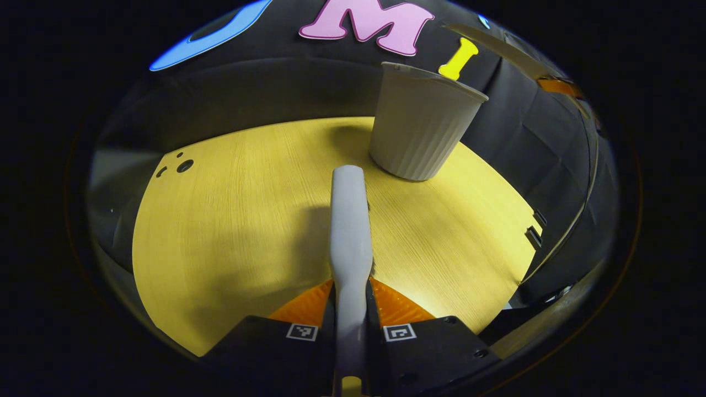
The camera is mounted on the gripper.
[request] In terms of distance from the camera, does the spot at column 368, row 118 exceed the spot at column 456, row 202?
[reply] Yes.
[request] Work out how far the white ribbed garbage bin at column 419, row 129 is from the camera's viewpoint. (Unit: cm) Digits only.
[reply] 26.0
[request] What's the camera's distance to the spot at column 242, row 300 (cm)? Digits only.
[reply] 15.5
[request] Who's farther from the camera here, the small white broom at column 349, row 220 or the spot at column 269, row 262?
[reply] spot at column 269, row 262
